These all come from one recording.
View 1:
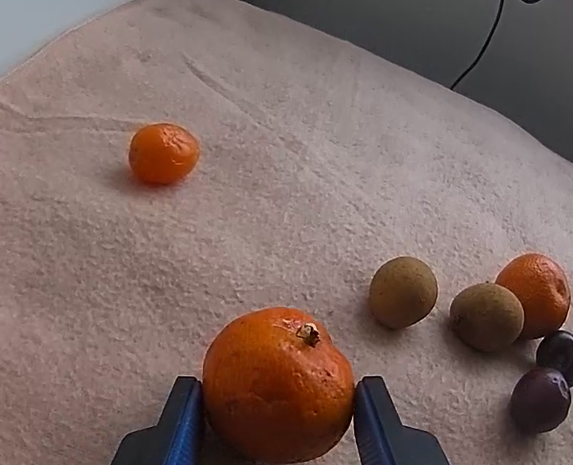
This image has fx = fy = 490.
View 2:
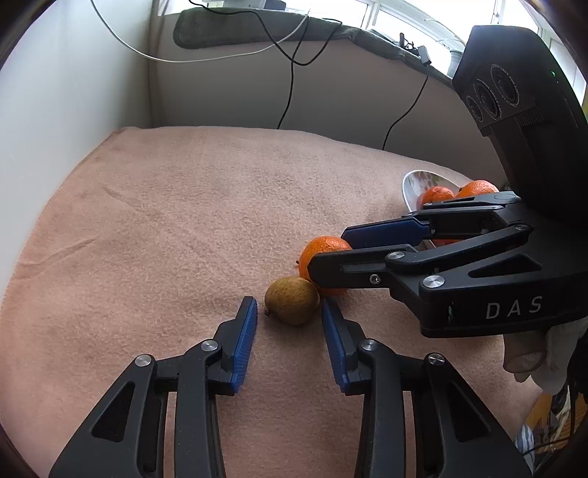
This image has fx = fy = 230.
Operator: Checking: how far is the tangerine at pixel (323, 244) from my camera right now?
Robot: roughly 12.9 centimetres
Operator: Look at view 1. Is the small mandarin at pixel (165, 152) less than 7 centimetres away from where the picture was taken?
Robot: no
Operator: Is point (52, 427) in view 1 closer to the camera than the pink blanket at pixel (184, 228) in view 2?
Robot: yes
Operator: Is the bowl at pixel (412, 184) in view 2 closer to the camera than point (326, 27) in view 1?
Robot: yes
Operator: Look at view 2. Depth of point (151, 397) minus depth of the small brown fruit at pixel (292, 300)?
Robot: roughly -6.0 centimetres
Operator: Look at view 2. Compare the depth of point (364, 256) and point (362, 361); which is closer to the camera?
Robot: point (362, 361)
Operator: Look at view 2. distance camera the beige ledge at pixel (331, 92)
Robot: roughly 34.9 centimetres
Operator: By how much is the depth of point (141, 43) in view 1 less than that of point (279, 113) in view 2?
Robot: 11.7 centimetres
